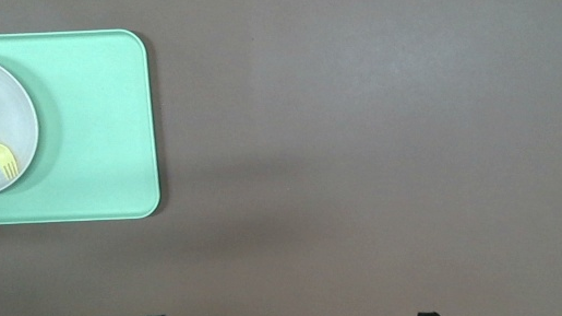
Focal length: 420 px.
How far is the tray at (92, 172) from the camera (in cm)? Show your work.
Real size ≈ 26.6 cm
Edges: (57, 33), (65, 220)
Size in pixels = √((65 - 57)² + (220 - 33)²) = 187 px
Distance = focal length × real size / size in pixels = 420 × 26.6 / 187 = 59.7 cm
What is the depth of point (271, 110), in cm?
59.6
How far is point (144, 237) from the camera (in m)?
0.625
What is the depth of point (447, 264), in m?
0.630
